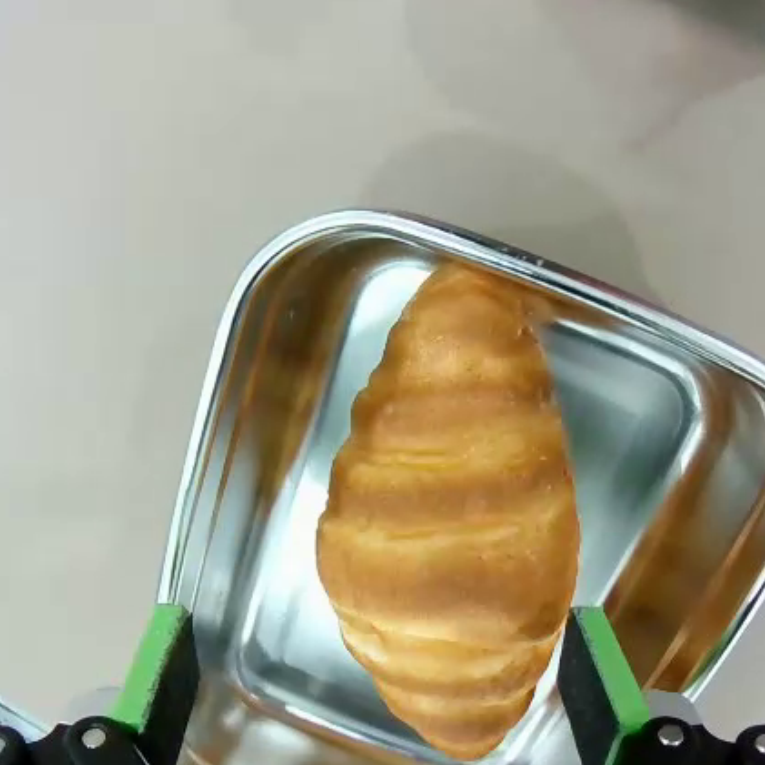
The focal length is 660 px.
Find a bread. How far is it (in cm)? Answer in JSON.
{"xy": [451, 509], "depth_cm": 14.6}
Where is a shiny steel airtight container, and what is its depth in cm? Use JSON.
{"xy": [242, 384], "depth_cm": 13.9}
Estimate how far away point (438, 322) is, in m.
0.147
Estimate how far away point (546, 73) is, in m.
0.147
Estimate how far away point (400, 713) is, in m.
0.176
